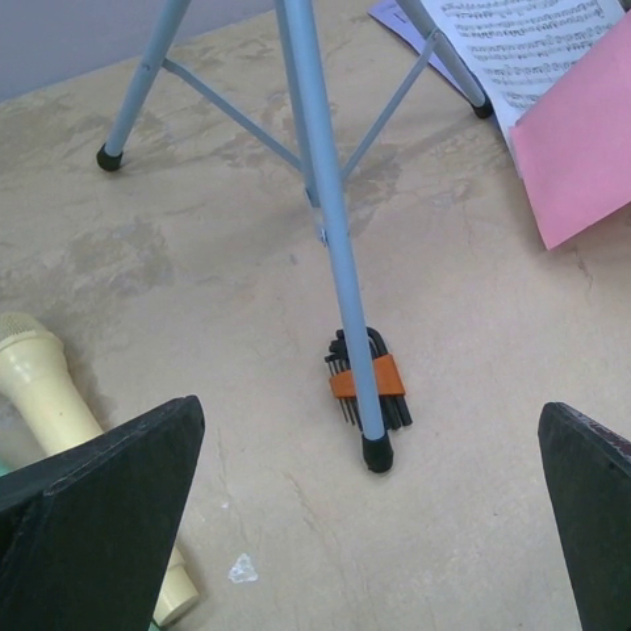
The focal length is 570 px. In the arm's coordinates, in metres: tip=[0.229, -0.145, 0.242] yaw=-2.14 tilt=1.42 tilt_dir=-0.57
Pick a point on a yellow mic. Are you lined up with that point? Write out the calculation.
Yellow mic: pixel (45, 381)
Going straight down, the gripper lands at: (384, 568)
Gap right in the picture ≈ -0.222 m
Gap up in the picture ≈ 0.104 m
Picture right, in the arm's axes = (cos(yaw), sin(yaw)) = (cos(-2.14), sin(-2.14)) = (-0.539, -0.842)
Picture up, in the arm's axes = (-sin(yaw), cos(yaw)) = (0.842, -0.539)
Move = gap right * picture right + gap up * picture up = -0.222 * (-0.539, -0.842) + 0.104 * (0.842, -0.539) = (0.207, 0.131) m
Goal = tip + move = (0.229, -0.145) + (0.207, 0.131) = (0.436, -0.014) m
Distance to move = sqrt(0.207^2 + 0.131^2) = 0.245 m
Lined up (within 0.02 m)? 0.245 >= 0.02, so no
